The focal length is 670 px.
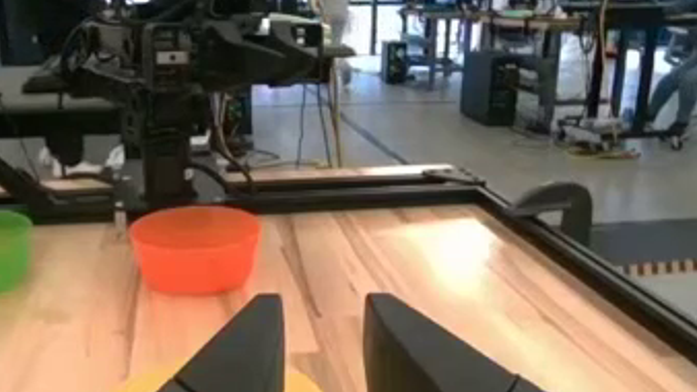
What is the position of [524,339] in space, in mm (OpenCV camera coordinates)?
(131, 108, 520)

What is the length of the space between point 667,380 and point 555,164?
372.9cm

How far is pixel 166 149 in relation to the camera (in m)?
0.713

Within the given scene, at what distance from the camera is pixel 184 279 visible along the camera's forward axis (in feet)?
1.811

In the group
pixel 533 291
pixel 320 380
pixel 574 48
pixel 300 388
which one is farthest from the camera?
pixel 574 48

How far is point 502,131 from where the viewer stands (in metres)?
4.812

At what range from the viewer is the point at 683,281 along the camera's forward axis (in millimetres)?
2593

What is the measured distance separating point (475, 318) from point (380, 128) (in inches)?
167.65

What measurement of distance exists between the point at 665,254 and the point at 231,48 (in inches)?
103.75

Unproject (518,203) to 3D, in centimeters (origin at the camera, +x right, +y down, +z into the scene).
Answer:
(18.4, 0.8, 76.4)

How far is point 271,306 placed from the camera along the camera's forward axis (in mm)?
101

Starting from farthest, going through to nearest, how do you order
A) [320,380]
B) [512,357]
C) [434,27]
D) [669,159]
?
[434,27]
[669,159]
[512,357]
[320,380]

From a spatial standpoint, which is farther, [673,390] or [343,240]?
[343,240]

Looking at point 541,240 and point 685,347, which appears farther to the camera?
point 541,240

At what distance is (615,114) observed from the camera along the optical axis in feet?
15.271

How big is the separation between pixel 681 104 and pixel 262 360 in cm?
496.6

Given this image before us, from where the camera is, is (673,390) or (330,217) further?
(330,217)

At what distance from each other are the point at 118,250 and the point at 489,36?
16.073 ft

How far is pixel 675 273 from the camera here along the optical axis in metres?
2.648

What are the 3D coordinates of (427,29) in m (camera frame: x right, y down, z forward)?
(0.627, -1.353, 5.585)

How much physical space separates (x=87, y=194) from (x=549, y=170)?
3457mm

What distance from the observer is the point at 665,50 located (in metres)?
4.785

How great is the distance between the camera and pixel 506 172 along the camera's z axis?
383.7 cm
